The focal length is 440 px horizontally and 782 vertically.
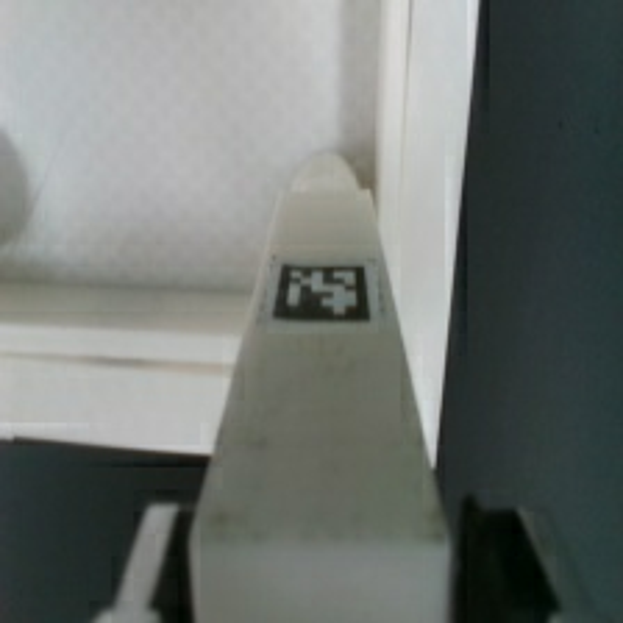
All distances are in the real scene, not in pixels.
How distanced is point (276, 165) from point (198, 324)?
0.05 metres

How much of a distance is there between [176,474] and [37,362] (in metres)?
0.07

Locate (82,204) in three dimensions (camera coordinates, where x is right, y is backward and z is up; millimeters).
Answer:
(-98, -185, 24)

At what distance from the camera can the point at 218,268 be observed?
0.619 feet

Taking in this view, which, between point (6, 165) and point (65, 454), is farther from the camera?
point (65, 454)

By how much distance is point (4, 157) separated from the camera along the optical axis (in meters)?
0.18

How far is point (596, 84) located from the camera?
0.17 meters

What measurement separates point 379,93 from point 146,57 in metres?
0.09

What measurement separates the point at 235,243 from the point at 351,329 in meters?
0.11

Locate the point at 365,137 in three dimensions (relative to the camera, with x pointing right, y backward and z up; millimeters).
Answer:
(20, -175, 38)

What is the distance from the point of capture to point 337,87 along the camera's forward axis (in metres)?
0.17

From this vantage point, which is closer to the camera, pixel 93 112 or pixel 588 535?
pixel 93 112

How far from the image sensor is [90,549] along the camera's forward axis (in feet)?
0.74

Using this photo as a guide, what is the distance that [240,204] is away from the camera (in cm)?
18.3

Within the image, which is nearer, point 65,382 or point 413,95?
point 413,95

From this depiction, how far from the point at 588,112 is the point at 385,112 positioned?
3.40 inches

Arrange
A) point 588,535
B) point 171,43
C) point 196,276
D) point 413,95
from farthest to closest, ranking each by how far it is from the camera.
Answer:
1. point 588,535
2. point 196,276
3. point 171,43
4. point 413,95

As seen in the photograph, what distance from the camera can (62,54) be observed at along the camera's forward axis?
172mm

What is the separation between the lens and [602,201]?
179 millimetres

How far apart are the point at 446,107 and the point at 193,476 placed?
149mm

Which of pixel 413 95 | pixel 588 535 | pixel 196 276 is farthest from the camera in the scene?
pixel 588 535

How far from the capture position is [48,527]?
0.22 metres

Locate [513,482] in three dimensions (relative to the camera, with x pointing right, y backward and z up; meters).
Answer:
(0.093, -0.208, -0.047)
